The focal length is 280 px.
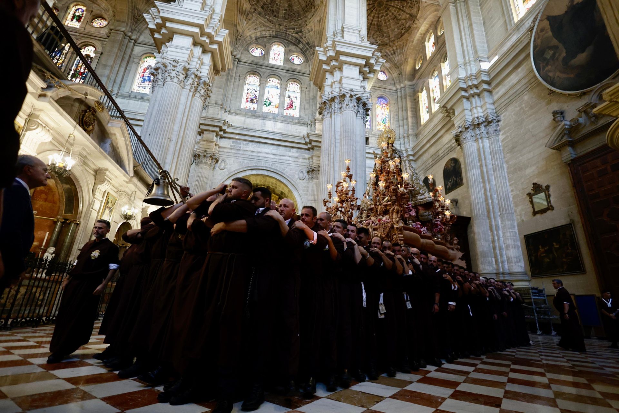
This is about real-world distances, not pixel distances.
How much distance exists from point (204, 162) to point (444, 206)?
11672 mm

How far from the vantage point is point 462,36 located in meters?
15.2

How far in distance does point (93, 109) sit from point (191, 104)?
3.93 metres

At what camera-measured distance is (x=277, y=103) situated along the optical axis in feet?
57.2

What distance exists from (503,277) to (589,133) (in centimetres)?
546

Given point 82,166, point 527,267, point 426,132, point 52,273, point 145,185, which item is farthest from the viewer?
point 426,132

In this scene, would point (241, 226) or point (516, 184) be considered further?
point (516, 184)

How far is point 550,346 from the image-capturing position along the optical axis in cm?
634

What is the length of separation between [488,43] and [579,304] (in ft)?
42.0

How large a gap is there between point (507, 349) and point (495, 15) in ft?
51.9

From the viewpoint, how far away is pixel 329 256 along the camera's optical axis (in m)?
2.74

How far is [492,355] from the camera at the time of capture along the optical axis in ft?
16.5

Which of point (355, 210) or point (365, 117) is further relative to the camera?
point (365, 117)

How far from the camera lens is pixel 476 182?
1287 centimetres

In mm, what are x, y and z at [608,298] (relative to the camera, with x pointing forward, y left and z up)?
(6824, -7213, -2226)

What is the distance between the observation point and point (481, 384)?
2781mm

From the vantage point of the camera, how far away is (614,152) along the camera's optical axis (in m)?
7.92

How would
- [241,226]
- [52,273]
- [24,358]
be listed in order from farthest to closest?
[52,273], [24,358], [241,226]

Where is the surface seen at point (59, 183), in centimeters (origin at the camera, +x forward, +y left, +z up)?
(675, 596, 55)

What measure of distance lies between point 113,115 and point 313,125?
10.00m

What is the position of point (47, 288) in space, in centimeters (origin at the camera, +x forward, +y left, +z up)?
(554, 513, -161)

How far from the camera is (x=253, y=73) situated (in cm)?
1780

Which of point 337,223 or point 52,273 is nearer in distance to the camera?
point 337,223
